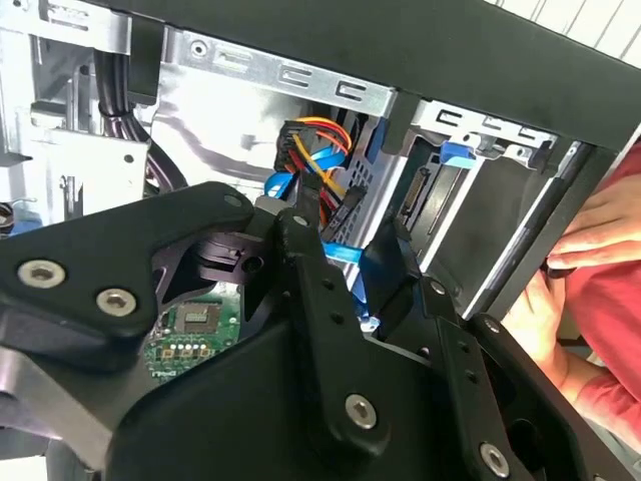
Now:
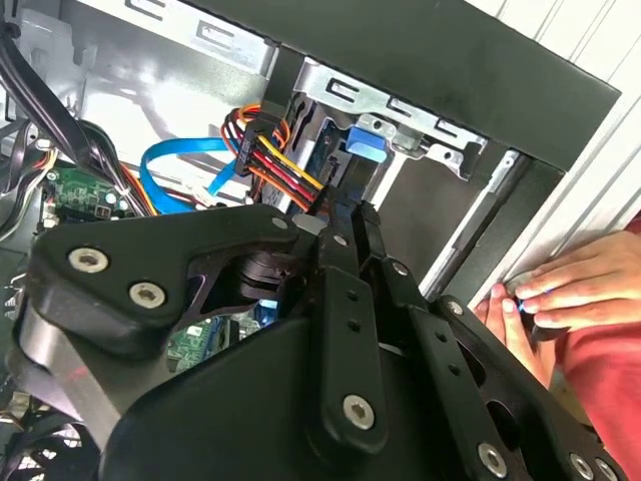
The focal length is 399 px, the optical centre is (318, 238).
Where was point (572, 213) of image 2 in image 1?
hidden
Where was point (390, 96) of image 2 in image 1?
[485, 116]
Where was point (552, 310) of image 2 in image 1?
[567, 254]
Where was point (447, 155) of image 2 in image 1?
[519, 152]
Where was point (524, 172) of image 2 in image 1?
[586, 158]
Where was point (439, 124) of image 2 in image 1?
[521, 131]
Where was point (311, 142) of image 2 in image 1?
[404, 158]
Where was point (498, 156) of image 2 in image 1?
[565, 148]
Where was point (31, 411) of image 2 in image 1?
hidden
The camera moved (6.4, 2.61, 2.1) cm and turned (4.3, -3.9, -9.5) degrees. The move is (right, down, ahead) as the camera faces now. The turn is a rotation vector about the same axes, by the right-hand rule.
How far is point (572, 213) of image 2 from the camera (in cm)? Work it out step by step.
Match in image 1: hidden, so can't triangulate
Estimated depth ≈ 40.5 cm
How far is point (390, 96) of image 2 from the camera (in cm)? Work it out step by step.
Match in image 1: (485, 116)
Lens distortion: small
With the camera's turn undone = (485, 116) rotated by (-4.3, 3.9, 9.5) degrees = (530, 176)
Parallax in x = 530 - 390 = 140 px
Pixels from centre = 530 - 318 = 212 px
Depth = (focal length * move right - pixels from centre * move ahead) / parallax = (399 * 6.4 - 212 * 2.1) / 140 = (2553.6 - 445.2) / 140 = 2108.4 / 140 = 15.1 cm
